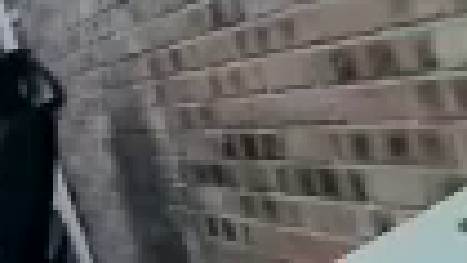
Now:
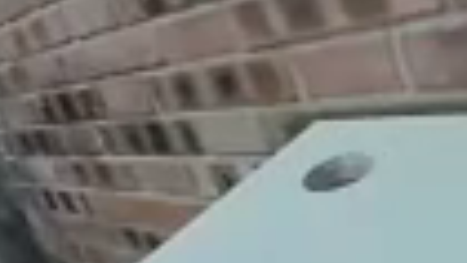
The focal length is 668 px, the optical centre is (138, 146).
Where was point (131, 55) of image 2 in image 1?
[317, 111]
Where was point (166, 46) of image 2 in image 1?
[350, 108]
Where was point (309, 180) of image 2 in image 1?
[462, 226]
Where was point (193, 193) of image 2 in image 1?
[350, 234]
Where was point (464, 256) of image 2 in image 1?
out of view
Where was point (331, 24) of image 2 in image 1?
out of view
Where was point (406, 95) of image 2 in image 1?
out of view
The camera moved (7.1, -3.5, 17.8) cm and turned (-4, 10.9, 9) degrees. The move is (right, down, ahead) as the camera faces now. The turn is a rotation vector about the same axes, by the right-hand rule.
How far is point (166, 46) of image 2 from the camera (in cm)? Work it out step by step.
Match in image 1: (350, 108)
Lens distortion: too large to triangulate
Depth by eye ≈ 76.0 cm
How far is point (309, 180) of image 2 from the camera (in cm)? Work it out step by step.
Match in image 1: (462, 226)
Lens distortion: too large to triangulate
Depth by eye ≈ 51.0 cm
